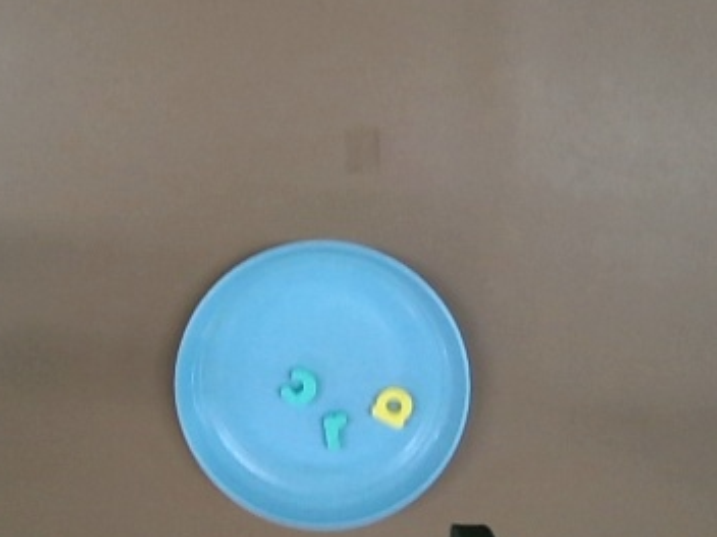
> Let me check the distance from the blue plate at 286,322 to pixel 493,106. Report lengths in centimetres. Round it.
The distance is about 20cm.
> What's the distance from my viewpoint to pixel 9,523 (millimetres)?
Its depth is about 555mm.
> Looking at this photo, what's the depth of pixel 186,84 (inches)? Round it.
About 21in from the camera.
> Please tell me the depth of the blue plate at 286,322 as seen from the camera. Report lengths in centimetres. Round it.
Approximately 55cm.
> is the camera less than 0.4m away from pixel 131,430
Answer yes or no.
no
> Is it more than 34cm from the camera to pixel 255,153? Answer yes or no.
yes
